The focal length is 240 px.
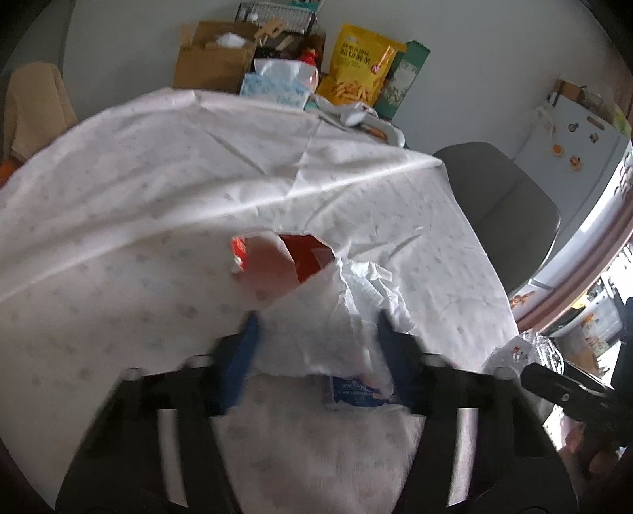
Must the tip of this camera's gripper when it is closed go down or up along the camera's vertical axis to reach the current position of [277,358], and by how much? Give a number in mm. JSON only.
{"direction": "down", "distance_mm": 18}

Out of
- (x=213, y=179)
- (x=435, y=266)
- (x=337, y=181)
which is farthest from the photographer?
(x=337, y=181)

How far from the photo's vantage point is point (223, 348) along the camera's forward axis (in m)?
0.08

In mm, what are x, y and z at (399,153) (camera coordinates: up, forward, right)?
(179, 390, 149)

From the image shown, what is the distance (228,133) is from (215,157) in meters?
0.07

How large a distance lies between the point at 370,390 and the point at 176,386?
0.10 m

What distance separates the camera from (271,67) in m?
0.39

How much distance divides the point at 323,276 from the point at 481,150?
77.8cm

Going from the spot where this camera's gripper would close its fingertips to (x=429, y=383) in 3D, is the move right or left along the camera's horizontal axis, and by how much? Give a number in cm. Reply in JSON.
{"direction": "right", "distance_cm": 3.8}

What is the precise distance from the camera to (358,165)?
31.5cm

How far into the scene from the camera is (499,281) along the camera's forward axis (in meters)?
0.28

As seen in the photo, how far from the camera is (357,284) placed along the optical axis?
0.458 ft

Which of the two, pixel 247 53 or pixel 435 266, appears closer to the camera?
pixel 435 266

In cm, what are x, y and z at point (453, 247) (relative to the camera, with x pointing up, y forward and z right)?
(0.8, 28.8, 18.4)

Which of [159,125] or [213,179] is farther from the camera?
[159,125]

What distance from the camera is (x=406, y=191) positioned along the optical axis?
346mm

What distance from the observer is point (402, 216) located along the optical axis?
0.29 metres

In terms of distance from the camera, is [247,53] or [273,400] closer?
[273,400]

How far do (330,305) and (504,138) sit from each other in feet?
4.26

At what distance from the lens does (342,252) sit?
7.96 inches

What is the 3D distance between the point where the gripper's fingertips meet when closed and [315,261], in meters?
0.04

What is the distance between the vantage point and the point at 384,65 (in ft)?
1.84

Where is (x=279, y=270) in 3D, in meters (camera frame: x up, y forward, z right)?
(-0.012, 0.170, -0.026)

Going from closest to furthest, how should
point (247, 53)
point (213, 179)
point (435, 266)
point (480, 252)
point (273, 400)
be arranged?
point (273, 400) → point (213, 179) → point (435, 266) → point (480, 252) → point (247, 53)

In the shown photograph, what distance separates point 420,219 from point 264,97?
14.76 inches

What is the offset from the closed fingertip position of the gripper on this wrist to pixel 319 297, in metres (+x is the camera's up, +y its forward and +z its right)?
(0.012, -0.005, 0.002)

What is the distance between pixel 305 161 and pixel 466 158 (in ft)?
2.01
